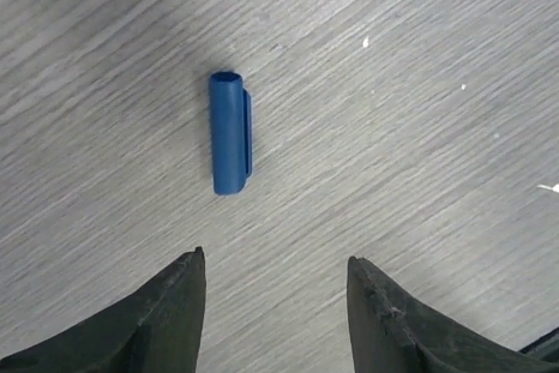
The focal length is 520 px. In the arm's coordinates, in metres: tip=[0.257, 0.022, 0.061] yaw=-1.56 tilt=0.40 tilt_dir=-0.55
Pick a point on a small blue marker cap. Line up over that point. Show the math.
Small blue marker cap: at (228, 132)
Going straight down, the gripper lands at: (247, 185)
Error right in the image ≈ -0.006 m
Error up in the image ≈ 0.022 m
Image right, in the arm's axes = (cos(yaw), sin(yaw)) = (cos(-1.56), sin(-1.56)) = (0.011, -1.000)
Image up, in the arm's axes = (-sin(yaw), cos(yaw)) = (1.000, 0.011)
Move = error right × image right + error up × image up = -0.006 × (0.011, -1.000) + 0.022 × (1.000, 0.011) = (0.022, 0.006) m
Goal = tip + move = (0.257, 0.022) + (0.022, 0.006) = (0.279, 0.028) m
Distance to move = √(0.022² + 0.006²) = 0.023 m
Already lined up (within 0.02 m)? 0.023 ≥ 0.02, so no
